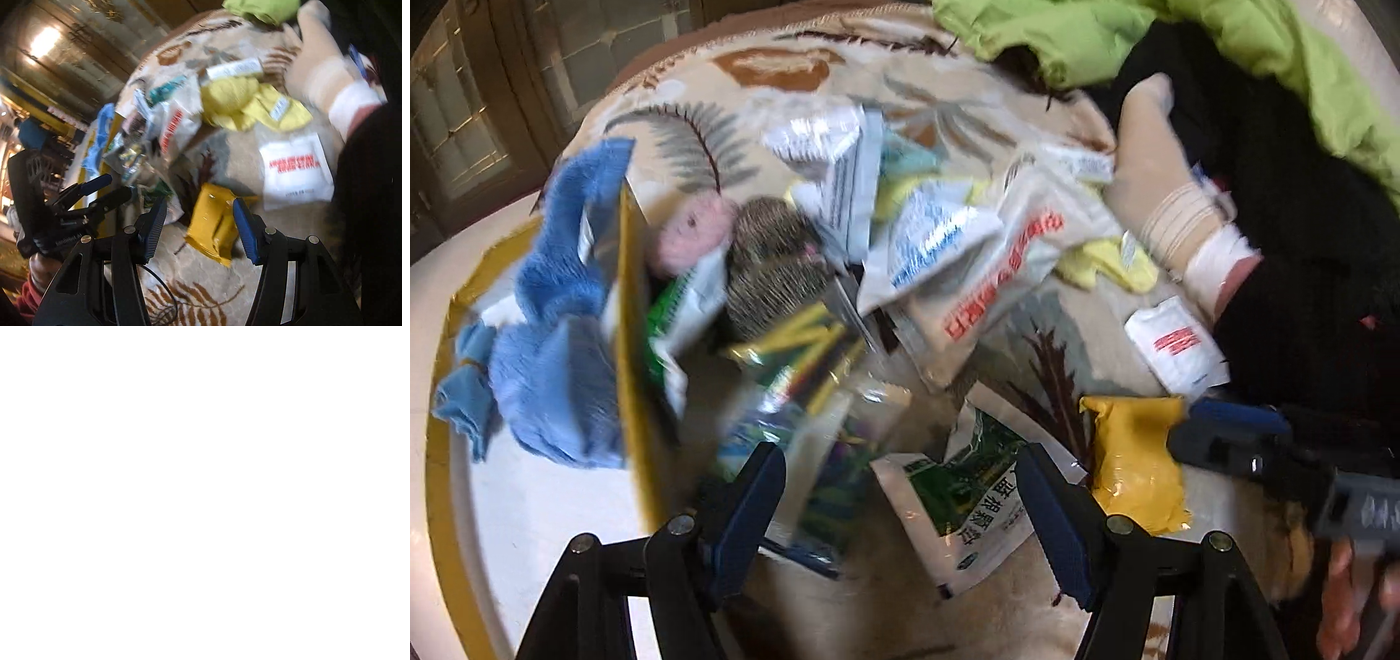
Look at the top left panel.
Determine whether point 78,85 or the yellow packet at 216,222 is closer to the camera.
The yellow packet at 216,222

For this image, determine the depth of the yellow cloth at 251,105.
177mm

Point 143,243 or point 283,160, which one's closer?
Point 143,243

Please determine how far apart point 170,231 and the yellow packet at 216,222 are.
83mm

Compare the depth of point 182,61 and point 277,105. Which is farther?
Point 182,61

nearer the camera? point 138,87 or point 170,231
Point 170,231

